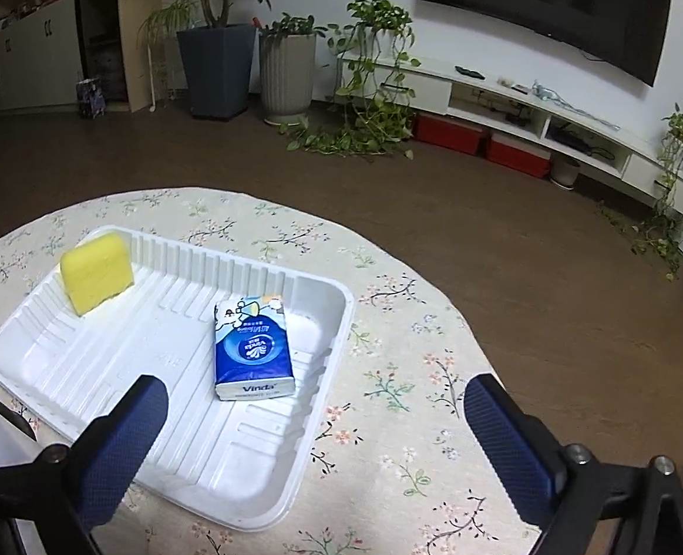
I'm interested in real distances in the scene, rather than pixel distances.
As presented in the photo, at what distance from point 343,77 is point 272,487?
162.1 centimetres

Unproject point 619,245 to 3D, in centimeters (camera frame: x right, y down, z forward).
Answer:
(130.2, -14.6, 130.4)

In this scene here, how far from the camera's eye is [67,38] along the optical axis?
1.559 metres

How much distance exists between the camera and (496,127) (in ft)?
4.883

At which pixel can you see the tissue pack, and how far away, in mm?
(251, 349), 231 mm

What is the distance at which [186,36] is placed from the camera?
4.540 ft

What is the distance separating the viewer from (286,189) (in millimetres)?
1282

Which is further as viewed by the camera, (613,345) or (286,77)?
(286,77)

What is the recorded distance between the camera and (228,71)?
60.93 inches

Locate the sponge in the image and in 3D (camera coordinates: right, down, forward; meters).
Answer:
[97,272], at (-0.203, -0.004, 0.251)

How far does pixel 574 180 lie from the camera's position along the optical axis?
1553 mm

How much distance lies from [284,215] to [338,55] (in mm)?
1404

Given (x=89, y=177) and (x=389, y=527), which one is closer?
(x=389, y=527)

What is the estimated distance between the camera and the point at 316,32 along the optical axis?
56.88 inches

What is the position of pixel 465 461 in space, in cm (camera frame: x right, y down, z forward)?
(8.7, 12.5, 21.4)

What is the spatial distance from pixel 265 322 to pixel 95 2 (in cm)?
261.0

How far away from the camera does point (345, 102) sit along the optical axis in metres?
1.686

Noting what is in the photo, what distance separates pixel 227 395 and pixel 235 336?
1.61 inches

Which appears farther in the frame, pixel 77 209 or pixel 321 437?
pixel 77 209
